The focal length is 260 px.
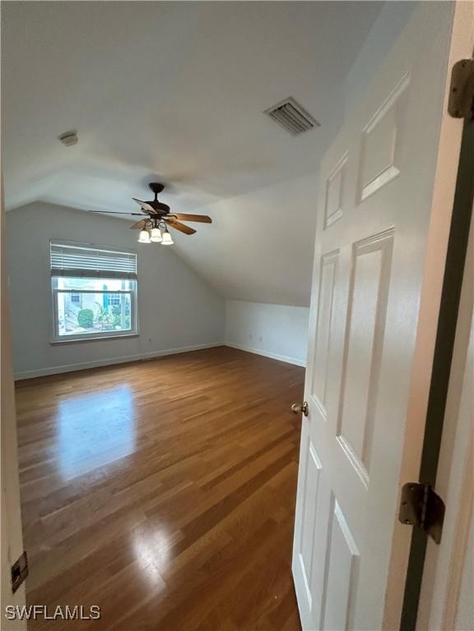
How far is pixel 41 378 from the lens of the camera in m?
3.72

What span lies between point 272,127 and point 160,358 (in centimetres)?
426

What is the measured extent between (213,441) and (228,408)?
686mm

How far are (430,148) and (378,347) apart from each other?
0.39 m

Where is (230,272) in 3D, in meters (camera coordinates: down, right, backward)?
(-0.82, -0.13, -4.86)

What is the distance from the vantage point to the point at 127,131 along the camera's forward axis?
1.76 metres

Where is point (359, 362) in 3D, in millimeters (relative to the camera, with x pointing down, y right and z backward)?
(126, 324, -679)

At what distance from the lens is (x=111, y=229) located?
4246mm

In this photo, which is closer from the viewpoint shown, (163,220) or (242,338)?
(163,220)

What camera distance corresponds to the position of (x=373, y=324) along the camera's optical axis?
62cm

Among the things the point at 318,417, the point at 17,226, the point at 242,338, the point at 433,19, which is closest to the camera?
the point at 433,19

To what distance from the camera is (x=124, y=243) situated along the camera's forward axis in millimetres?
4406

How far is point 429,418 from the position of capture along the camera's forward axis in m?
0.46

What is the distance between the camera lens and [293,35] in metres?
1.08

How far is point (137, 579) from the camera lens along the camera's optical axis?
124 cm

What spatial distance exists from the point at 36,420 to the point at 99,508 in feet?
5.15

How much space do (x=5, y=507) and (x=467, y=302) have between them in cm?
86

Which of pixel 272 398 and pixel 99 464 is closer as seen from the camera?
pixel 99 464

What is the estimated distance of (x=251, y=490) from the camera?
1812 mm

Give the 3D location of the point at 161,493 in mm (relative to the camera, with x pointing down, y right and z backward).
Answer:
(1235, -522, -1772)

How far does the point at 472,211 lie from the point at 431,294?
0.14 m

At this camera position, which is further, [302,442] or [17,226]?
[17,226]

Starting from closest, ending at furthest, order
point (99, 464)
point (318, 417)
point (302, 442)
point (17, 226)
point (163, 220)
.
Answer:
point (318, 417) < point (302, 442) < point (99, 464) < point (163, 220) < point (17, 226)
